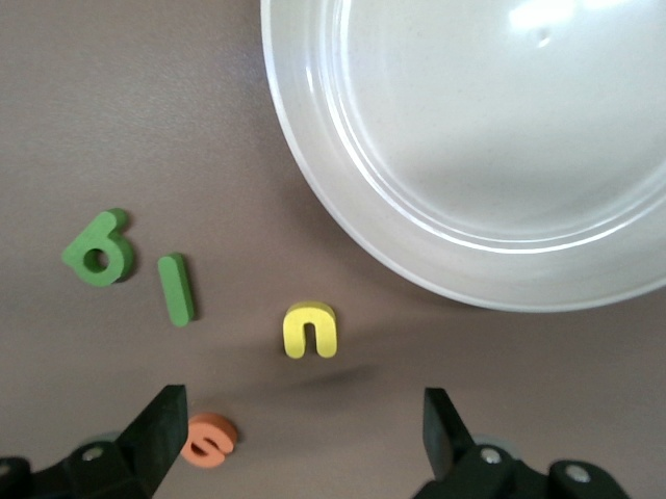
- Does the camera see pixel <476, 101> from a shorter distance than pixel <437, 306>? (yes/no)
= Yes
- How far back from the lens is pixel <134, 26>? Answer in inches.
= 6.2
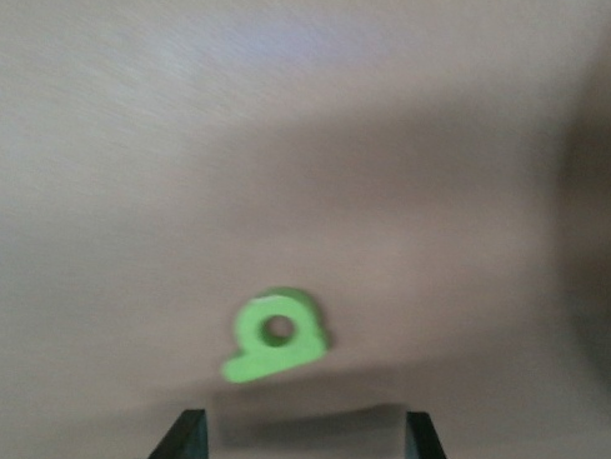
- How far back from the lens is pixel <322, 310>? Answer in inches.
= 5.8
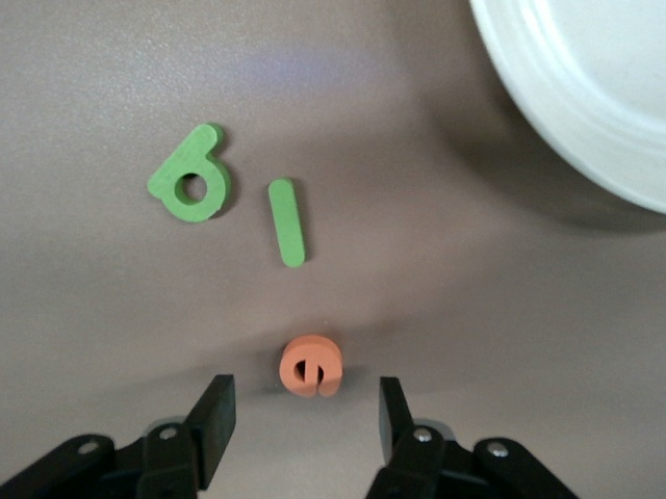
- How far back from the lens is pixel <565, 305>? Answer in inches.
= 6.3
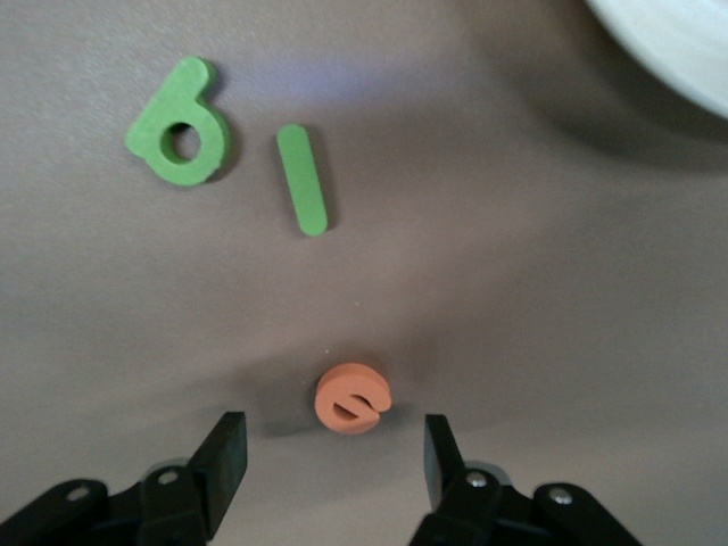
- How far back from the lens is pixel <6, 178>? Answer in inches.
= 5.2
